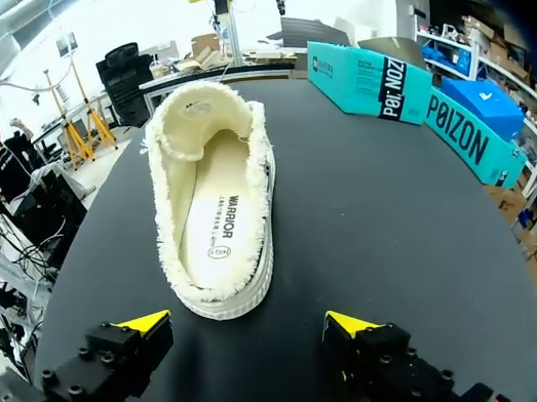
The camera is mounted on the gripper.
the white fleece-lined shoe real width	3.1 in
the insole distance from lens	6.2 in
the teal box @ column 367, row 82 vs the white fleece-lined shoe farther	the teal box
